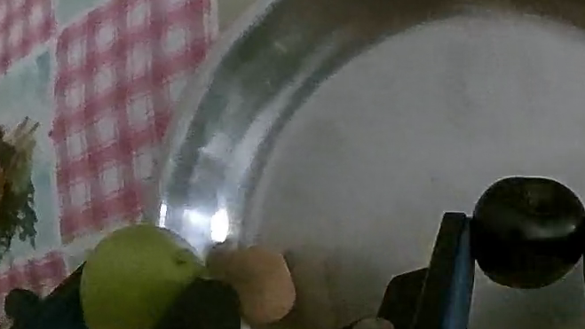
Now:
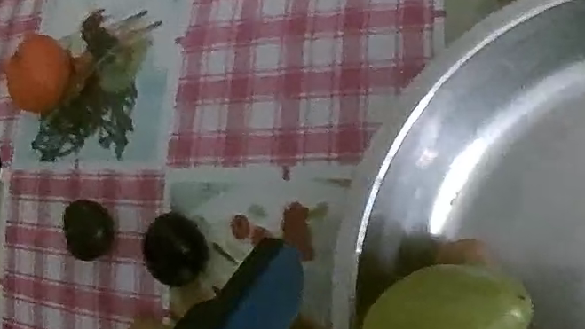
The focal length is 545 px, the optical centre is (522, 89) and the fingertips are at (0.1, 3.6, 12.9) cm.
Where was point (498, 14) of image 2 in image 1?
[227, 33]
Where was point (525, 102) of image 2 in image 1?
[290, 108]
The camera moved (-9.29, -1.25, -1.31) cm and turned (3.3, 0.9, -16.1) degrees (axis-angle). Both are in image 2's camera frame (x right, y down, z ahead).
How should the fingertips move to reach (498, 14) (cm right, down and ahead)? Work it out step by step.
In image 1: (227, 33)
Lens distortion: too large to triangulate
Depth by eye ≈ 18.8 cm
Right of the camera = (x - centre x) · depth / focal length = (498 - 522) · 18.8 / 545 = -0.8 cm
Down from the camera = (y - centre y) · depth / focal length = (14 - 89) · 18.8 / 545 = -2.6 cm
Offset = (right, down, depth) - fingertips = (-0.8, -2.6, 18.8) - (0.1, 3.6, 12.9) = (-0.9, -6.2, 5.9) cm
Is that point where the fingertips would close? no
